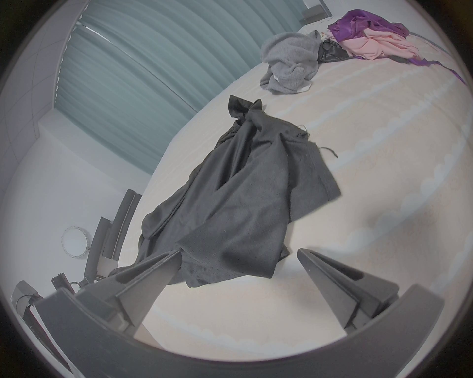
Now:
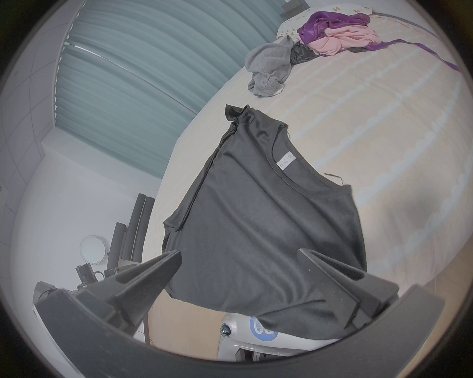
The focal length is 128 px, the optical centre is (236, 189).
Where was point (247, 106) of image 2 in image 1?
[259, 101]
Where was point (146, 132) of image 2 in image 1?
[143, 125]
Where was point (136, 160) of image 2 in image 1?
[129, 153]
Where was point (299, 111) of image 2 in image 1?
[344, 118]
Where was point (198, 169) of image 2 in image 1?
[183, 179]
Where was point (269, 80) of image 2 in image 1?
[295, 71]
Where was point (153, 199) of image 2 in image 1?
[140, 196]
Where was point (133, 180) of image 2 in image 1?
[124, 173]
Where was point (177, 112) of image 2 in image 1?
[178, 108]
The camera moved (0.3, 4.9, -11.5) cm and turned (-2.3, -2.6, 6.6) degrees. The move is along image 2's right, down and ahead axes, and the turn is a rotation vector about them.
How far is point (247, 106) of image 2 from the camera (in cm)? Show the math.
Match in image 1: (259, 101)
Lens distortion: too large to triangulate
Depth by eye ≈ 35.1 cm
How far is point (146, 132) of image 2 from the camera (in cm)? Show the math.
Match in image 1: (143, 125)
Lens distortion: too large to triangulate
Depth by eye ≈ 155.4 cm
